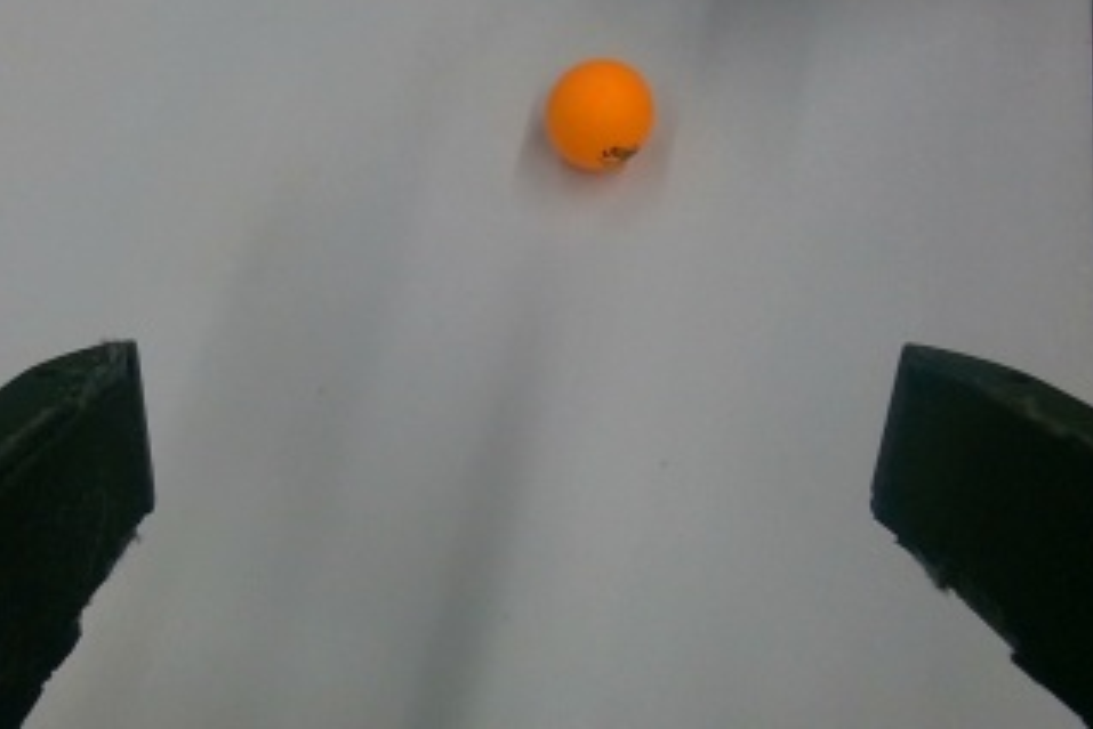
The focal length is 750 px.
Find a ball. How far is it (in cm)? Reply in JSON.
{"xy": [601, 114], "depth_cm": 26.6}
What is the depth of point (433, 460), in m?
0.271
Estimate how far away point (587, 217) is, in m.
0.294
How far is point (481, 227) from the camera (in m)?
0.299
